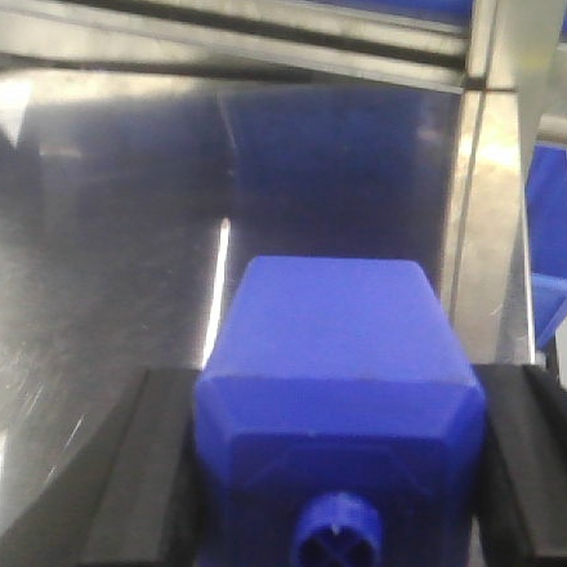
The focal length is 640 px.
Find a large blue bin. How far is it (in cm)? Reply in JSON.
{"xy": [566, 277], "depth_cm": 95.9}
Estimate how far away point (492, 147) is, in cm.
46.5
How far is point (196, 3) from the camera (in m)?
0.546
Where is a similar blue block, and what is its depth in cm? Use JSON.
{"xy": [340, 400], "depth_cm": 9.0}
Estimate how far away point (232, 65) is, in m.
0.549
